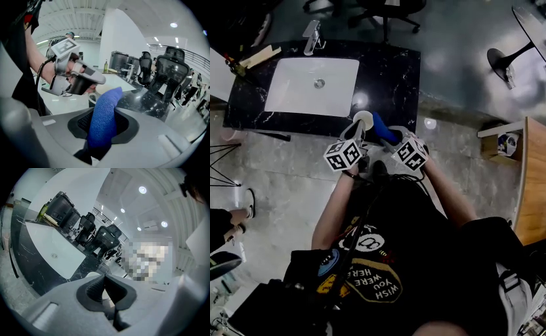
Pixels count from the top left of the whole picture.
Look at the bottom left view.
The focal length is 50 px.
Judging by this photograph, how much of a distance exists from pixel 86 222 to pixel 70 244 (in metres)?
0.967

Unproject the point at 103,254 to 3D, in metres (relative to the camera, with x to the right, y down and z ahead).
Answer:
(-0.038, 0.072, 1.133)

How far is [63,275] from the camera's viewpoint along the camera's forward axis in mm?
125

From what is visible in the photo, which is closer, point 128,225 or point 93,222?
point 93,222

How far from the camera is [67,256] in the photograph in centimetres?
22.1

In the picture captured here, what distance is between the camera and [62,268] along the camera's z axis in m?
0.142

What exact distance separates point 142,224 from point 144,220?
0.537 m

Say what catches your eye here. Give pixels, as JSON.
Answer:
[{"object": "mug", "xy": [94, 275]}]

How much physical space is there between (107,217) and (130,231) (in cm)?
342.1

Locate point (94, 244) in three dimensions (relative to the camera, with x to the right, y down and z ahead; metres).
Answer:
(-0.213, -0.135, 1.019)

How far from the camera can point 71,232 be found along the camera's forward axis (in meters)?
2.001

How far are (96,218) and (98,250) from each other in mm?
5781

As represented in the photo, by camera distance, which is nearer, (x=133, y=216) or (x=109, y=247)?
(x=109, y=247)

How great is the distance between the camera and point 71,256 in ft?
0.821

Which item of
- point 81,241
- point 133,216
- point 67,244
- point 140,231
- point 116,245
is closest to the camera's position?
point 67,244

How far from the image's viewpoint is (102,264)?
481mm

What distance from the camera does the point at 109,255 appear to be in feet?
10.335

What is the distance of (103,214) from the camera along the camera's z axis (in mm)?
5380
